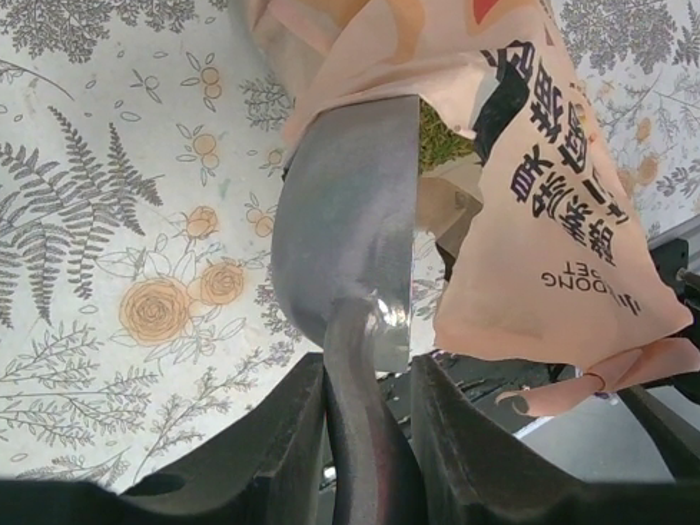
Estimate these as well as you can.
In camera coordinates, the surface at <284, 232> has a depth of 6.6 in.
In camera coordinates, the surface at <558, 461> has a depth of 3.1 in.
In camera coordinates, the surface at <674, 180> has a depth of 22.8 in.
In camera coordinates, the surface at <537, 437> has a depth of 3.4 in.
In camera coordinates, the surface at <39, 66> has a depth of 11.8 in.
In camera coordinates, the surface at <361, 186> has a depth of 6.3 in.
